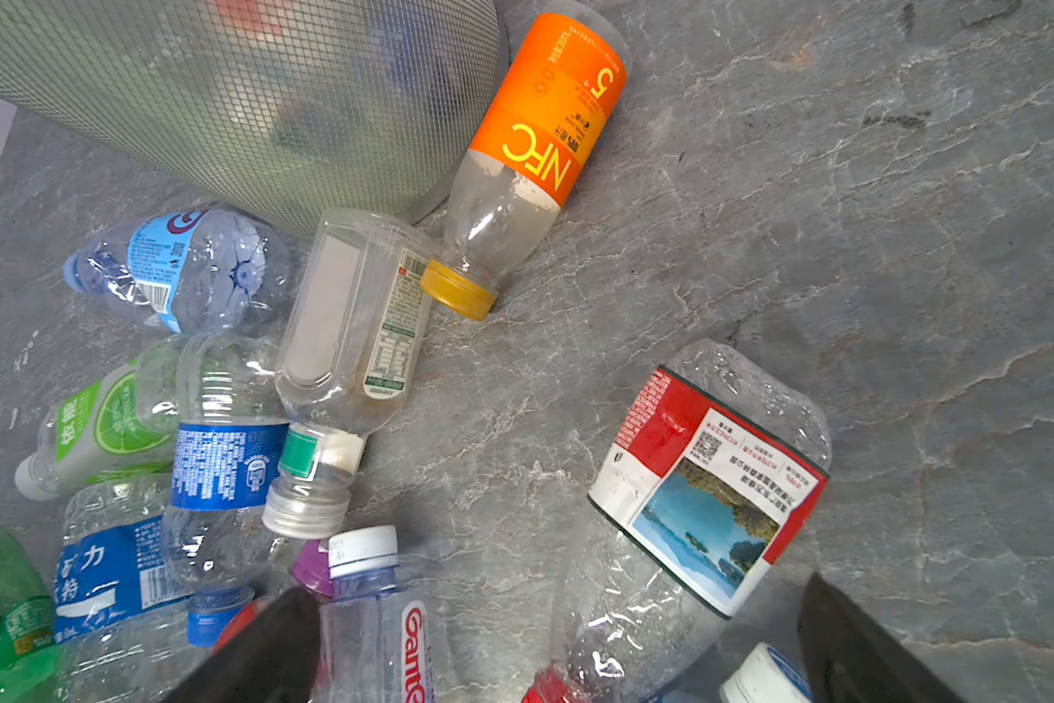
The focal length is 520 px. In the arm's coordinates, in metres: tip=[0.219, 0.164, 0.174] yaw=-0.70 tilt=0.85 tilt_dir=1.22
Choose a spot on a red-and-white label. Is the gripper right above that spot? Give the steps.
Red-and-white label: pixel (713, 495)
Spot straight below the gripper: (664, 554)
Gap right in the picture ≈ 0.019 m
Gap up in the picture ≈ 0.020 m
Picture right, in the arm's axes = (cos(yaw), sin(yaw)) = (cos(-0.70), sin(-0.70)) = (0.765, -0.644)
Picture up, in the arm's axes = (-sin(yaw), cos(yaw)) = (0.644, 0.765)
Move = gap right · picture right + gap up · picture up = 0.019 · (0.765, -0.644) + 0.020 · (0.644, 0.765) = (0.027, 0.003) m
Goal = tip + move = (0.219, 0.164) + (0.027, 0.003) = (0.246, 0.167) m
Distance to move = √(0.027² + 0.003²) = 0.027 m
Lined up (within 0.02 m)? 0.027 ≥ 0.02, so no
